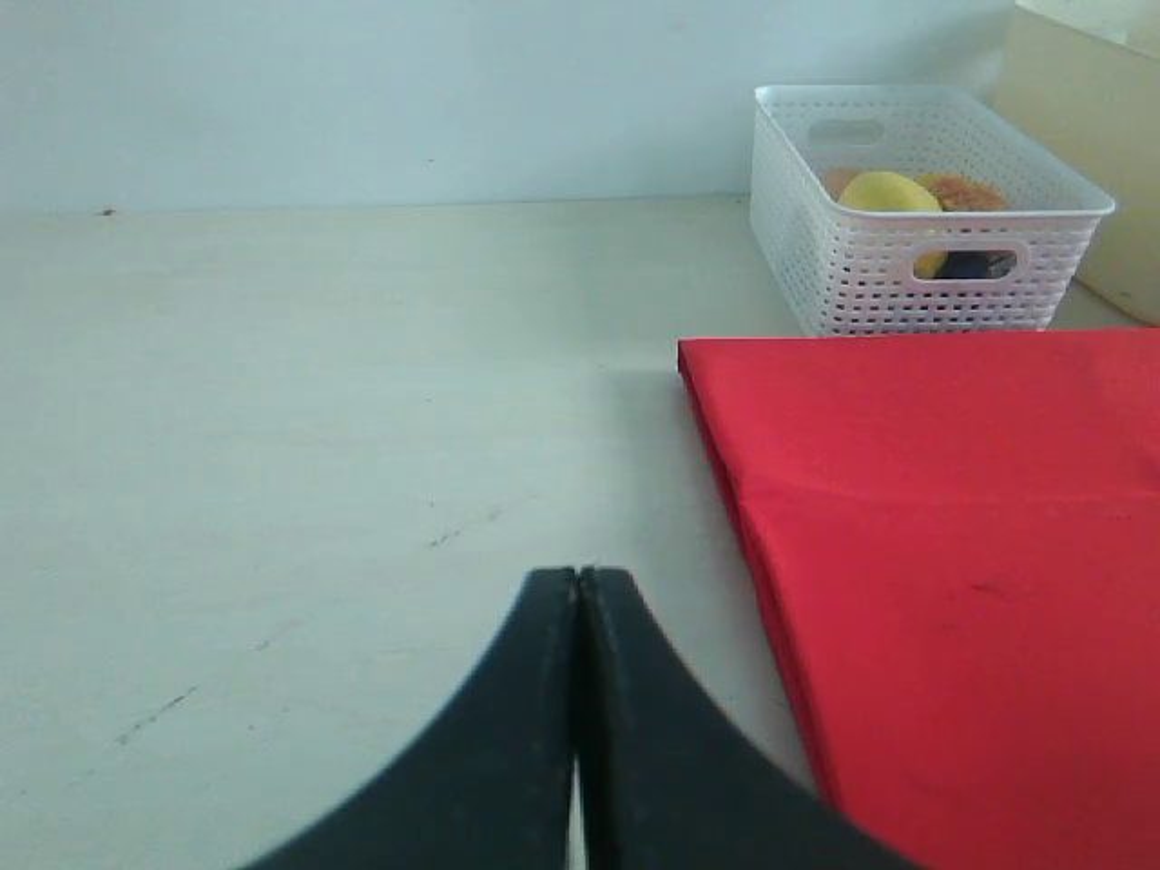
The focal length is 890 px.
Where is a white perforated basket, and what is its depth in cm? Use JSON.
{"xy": [907, 272], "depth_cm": 46.4}
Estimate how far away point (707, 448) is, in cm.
41.9
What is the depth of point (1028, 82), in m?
0.59
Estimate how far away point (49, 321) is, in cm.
52.2
